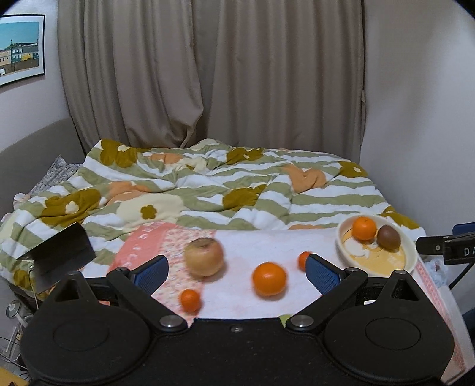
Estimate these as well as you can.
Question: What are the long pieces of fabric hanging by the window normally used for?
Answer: Blocking light and giving privacy

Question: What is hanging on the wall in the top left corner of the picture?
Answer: It is a framed picture, only partly in view.

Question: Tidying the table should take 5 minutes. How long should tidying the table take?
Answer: 5 minutes

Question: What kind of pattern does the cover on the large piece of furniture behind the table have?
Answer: It has irregular camouflage-like patches in white, olive yellow, tan and grey.

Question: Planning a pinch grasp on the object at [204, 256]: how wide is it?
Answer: ~2.8 inches

